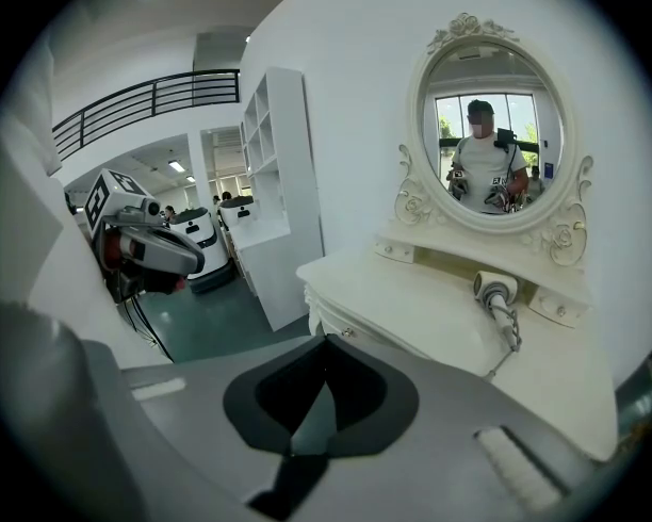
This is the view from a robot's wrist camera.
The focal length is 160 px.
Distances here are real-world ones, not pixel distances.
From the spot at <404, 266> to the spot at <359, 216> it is 43.5 centimetres.
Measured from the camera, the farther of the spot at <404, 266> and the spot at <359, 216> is the spot at <359, 216>.
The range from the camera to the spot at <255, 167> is 140.3 centimetres.
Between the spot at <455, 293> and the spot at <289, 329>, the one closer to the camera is the spot at <455, 293>.
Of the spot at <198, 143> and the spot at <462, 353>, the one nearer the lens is the spot at <462, 353>.
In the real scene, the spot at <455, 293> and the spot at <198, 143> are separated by 365.0 centimetres, point to point.
